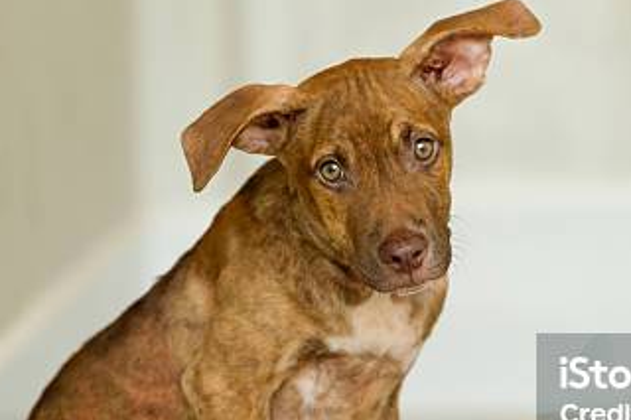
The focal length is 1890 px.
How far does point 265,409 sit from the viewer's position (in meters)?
2.14

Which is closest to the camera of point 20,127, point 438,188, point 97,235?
point 438,188

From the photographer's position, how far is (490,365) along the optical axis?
4188 millimetres

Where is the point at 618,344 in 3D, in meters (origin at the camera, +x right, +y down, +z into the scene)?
(0.57, 0.25, 3.51)

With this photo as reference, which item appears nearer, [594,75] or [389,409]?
[389,409]

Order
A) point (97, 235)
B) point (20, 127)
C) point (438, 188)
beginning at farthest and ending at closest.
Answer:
point (97, 235) > point (20, 127) > point (438, 188)

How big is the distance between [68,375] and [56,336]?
1384 millimetres

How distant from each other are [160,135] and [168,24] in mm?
260

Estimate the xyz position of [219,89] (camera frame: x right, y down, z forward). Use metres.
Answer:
(-0.23, -0.29, 4.53)

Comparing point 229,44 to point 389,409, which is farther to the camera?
point 229,44

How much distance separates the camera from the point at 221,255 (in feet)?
7.26

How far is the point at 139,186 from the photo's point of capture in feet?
14.7

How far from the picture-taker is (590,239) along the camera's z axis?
14.3 ft

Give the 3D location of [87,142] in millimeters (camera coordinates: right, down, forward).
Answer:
(-483, -142, 4056)

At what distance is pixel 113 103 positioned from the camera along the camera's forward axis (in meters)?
4.26

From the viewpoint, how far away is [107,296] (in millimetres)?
4117

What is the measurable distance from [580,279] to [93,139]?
3.80 ft

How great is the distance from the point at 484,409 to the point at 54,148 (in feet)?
3.45

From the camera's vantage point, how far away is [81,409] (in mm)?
2295

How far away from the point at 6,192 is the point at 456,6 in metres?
1.44

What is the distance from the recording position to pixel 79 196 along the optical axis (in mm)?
3995

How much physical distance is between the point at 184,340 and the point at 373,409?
24cm

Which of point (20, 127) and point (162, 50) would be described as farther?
point (162, 50)
